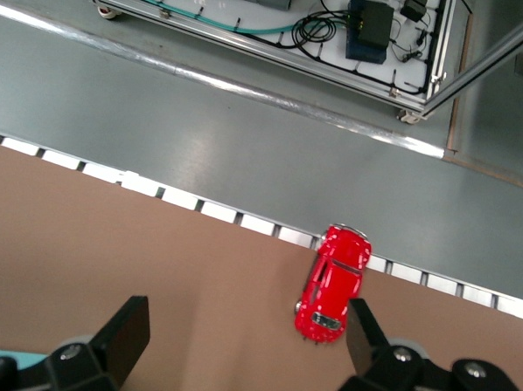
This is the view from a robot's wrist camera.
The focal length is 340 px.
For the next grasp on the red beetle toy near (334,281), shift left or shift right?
Right, no doubt.
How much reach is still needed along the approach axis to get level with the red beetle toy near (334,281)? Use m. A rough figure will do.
0.13 metres forward.
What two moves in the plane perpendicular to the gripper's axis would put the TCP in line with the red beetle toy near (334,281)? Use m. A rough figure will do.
You'd move 0.07 metres right and 0.04 metres down.
